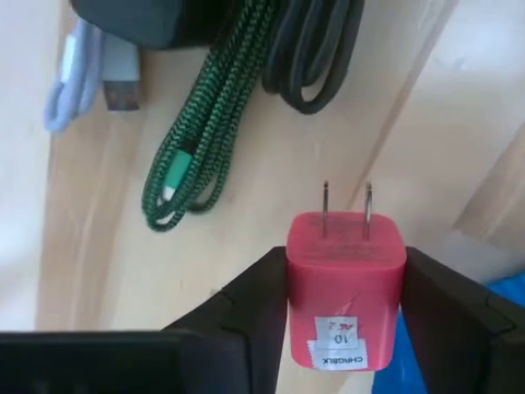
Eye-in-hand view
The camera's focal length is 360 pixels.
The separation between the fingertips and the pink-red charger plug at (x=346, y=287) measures 19 millimeters.
